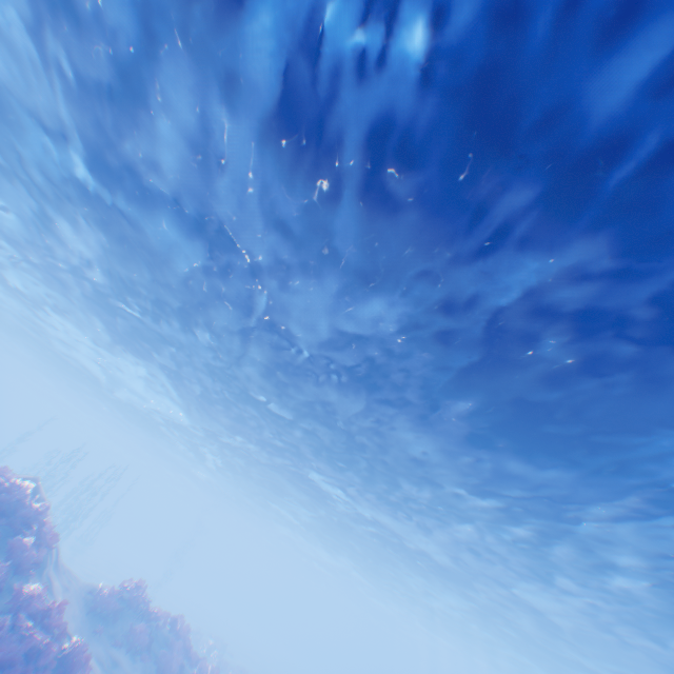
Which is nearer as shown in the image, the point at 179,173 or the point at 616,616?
the point at 179,173

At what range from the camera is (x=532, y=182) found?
6016 millimetres

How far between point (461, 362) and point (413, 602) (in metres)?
44.6

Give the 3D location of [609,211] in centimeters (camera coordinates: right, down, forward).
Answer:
(468, -216, 580)

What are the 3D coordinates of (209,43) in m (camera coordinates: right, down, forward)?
(-2.62, -6.00, 6.89)

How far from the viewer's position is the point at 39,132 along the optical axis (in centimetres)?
1135

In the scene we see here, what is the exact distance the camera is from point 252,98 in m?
7.27

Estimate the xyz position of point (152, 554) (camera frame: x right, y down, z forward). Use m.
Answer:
(-41.65, 49.00, 75.94)

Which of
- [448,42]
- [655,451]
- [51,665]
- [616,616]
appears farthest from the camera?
[616,616]

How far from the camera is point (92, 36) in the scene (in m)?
7.99

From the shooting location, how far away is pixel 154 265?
550 inches

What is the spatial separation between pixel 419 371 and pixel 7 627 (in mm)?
13463

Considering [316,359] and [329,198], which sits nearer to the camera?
[329,198]

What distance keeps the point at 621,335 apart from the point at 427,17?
704 cm

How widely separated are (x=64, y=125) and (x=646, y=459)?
19726 millimetres

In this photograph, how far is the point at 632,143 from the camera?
16.7 feet

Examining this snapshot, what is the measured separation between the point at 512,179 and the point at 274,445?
2142 centimetres

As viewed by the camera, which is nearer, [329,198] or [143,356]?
[329,198]

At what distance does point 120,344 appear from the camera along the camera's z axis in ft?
76.6

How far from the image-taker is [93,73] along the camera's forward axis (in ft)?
28.6

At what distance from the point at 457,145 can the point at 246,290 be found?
27.3 feet

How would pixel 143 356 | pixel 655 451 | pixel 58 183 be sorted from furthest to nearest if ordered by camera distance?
pixel 143 356 > pixel 58 183 > pixel 655 451

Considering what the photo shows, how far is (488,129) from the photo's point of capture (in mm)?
5773
